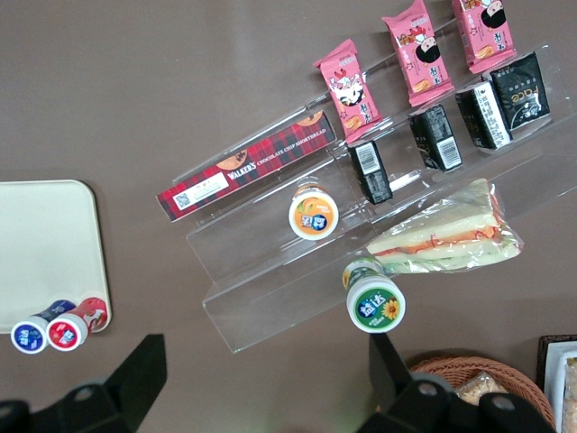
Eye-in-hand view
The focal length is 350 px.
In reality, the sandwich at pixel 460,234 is 7 cm wide.
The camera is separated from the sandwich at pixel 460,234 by 31 cm.
